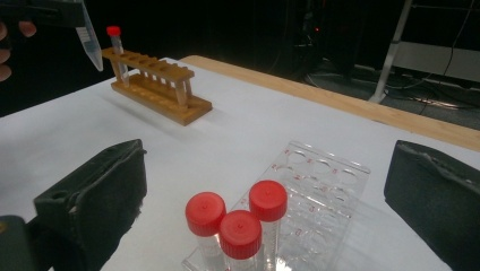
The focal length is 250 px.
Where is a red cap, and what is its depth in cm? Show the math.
Location: (205, 211)
Opposite edges: (206, 192), (206, 236)
Span in pixels = 236 - 192 = 44 px
Physical span ≈ 2.2 cm
Distance = focal length · physical span / span in pixels = 250 · 2.2 / 44 = 12.5 cm
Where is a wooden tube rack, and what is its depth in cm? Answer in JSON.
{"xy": [159, 88], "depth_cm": 49.7}
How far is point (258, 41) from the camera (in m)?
1.56
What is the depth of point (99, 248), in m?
0.06
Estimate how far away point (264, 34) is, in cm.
152.6
